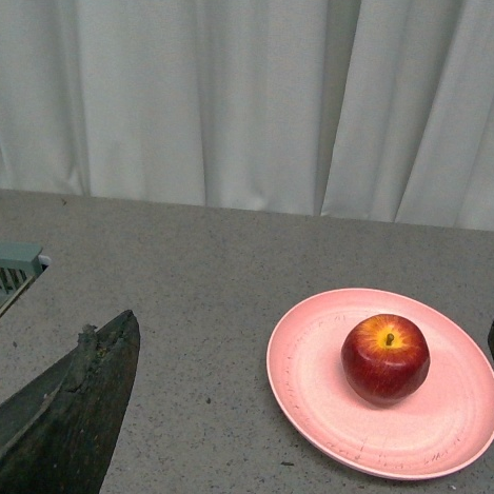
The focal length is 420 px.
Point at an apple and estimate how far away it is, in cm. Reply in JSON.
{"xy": [384, 351], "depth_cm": 37.6}
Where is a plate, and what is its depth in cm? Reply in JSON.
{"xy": [427, 436], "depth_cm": 38.1}
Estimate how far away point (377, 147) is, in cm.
65.0
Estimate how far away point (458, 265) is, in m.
0.627
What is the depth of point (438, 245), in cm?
67.3
